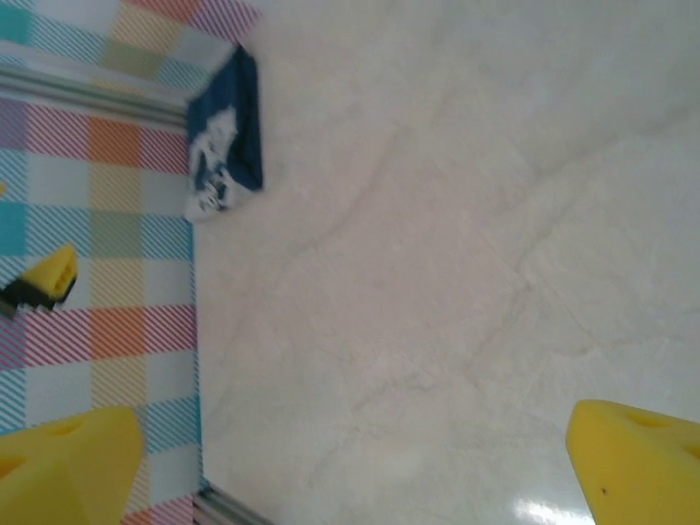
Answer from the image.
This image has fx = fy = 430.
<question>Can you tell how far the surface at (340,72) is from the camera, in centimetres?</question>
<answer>46.9 cm</answer>
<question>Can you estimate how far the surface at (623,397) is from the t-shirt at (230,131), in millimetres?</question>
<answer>559 mm</answer>
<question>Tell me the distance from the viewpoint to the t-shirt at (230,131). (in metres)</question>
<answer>0.616 m</answer>
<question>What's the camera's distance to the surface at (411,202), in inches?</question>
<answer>15.3 in</answer>
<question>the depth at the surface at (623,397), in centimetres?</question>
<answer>25.8 cm</answer>
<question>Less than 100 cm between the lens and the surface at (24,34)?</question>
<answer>yep</answer>
